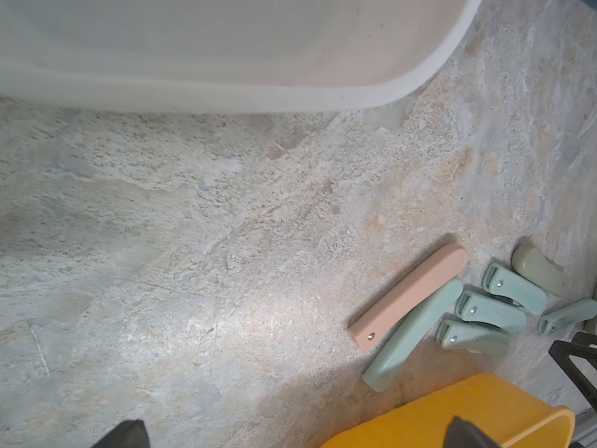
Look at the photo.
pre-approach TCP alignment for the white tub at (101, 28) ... 6 cm left and 10 cm up.
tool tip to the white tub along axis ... 6 cm.
